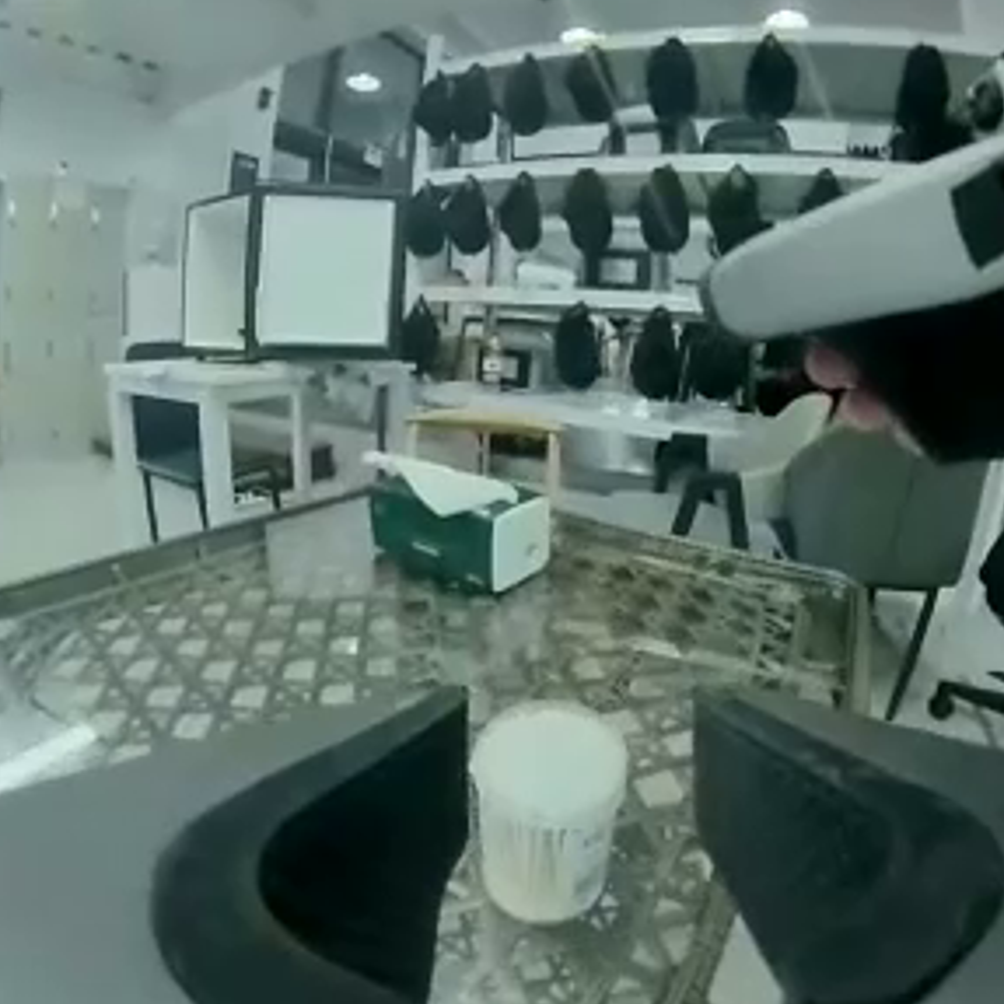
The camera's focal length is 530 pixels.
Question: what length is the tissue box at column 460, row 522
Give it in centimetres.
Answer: 18

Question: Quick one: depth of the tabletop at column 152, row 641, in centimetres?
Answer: 32

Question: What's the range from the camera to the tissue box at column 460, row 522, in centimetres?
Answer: 45

